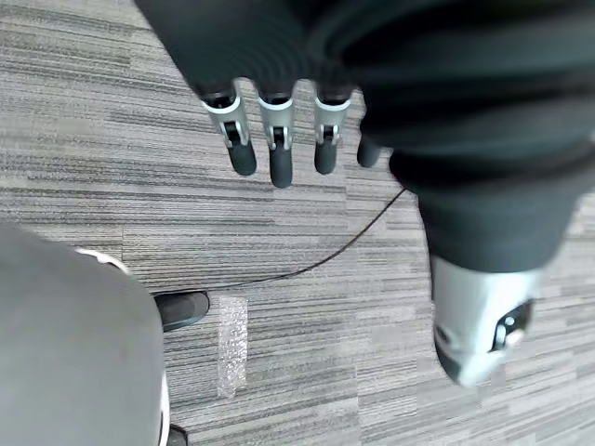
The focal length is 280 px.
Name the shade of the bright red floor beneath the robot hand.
The floor is grey, not red.
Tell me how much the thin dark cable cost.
I can't tell the cable's price from a photo.
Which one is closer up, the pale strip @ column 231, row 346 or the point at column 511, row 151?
point at column 511, row 151
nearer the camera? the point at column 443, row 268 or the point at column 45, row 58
point at column 443, row 268
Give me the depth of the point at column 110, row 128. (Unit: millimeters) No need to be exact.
563
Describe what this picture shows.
A robotic hand with dark and silvery fingers is seen up close above a streaky grey floor, with a thin dark cable, a pale strip and a rounded grey object at the left.
